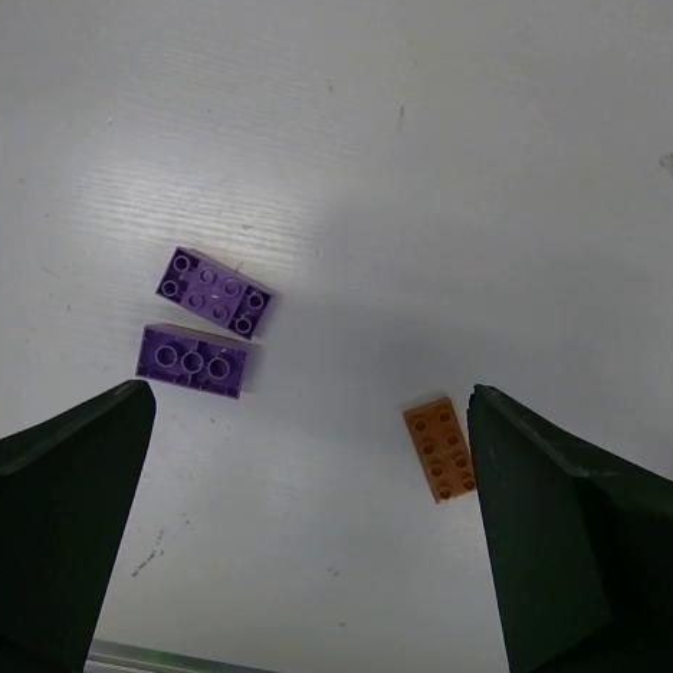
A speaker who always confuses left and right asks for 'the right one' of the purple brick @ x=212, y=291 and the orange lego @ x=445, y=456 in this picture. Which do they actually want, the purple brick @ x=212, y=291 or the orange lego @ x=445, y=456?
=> The purple brick.
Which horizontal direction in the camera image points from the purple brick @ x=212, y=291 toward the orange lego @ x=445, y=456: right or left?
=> Right.
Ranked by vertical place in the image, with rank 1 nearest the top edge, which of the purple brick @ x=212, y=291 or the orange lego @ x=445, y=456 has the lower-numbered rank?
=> The purple brick.
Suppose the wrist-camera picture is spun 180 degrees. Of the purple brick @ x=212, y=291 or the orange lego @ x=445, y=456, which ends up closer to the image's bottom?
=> The purple brick.
